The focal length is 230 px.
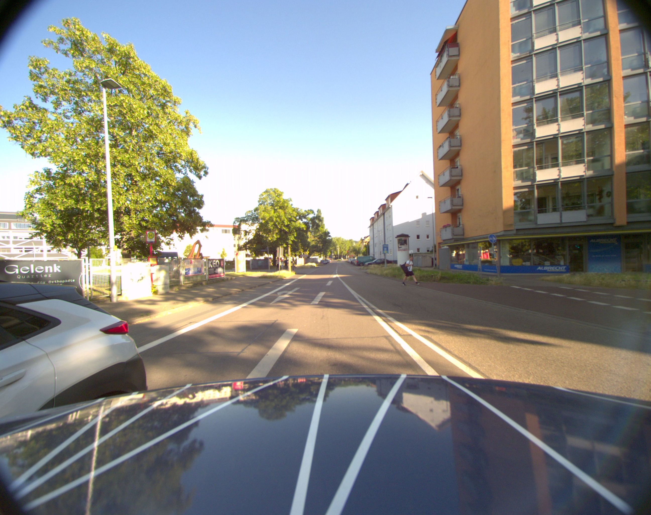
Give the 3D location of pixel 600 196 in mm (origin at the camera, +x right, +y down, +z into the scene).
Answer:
(16969, -3913, 14195)

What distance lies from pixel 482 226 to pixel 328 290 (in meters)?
14.4

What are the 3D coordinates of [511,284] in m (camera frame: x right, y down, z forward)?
(10.36, 1.35, 12.78)

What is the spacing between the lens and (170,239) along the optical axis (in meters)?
15.7

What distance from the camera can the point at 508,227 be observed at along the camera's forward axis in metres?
15.1

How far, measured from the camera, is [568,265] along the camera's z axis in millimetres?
14835

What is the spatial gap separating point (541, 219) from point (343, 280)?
43.7 ft

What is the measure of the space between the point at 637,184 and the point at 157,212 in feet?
96.7

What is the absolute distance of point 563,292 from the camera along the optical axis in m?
10.0

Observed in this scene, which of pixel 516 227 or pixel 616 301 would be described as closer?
pixel 616 301

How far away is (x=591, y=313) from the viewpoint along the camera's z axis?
6.78 m

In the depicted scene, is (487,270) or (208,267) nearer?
(208,267)

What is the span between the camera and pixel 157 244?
38.2 feet

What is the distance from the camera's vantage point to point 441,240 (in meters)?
26.1

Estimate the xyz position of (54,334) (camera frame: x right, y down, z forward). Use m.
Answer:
(-1.84, 0.50, 1.54)

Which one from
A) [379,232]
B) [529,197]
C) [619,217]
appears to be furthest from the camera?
[379,232]

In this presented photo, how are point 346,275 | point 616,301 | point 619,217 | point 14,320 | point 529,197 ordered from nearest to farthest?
1. point 14,320
2. point 616,301
3. point 619,217
4. point 529,197
5. point 346,275

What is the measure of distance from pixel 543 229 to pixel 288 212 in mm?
19974

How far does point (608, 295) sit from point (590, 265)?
26.0 ft

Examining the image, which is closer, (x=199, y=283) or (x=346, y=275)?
(x=199, y=283)

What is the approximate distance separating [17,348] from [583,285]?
17.5 meters

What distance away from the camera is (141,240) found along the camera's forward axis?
13.3 meters

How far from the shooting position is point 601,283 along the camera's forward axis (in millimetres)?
10713
